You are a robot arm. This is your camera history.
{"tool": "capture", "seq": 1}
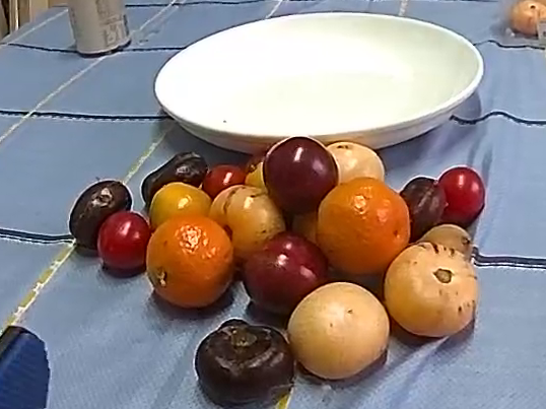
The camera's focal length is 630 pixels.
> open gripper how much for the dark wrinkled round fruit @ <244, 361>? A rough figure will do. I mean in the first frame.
It measures about 0.04 m.
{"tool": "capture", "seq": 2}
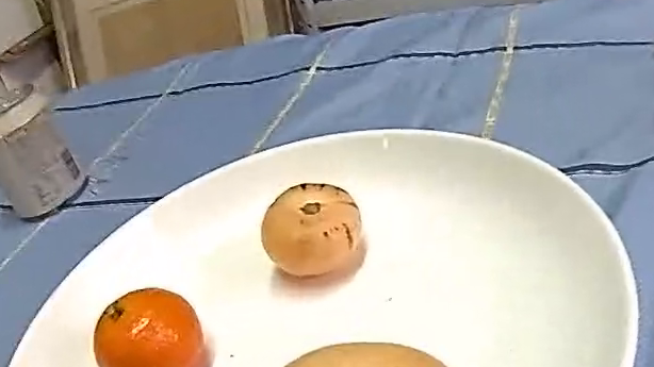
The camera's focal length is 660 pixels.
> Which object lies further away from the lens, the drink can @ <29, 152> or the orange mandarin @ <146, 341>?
That would be the drink can.
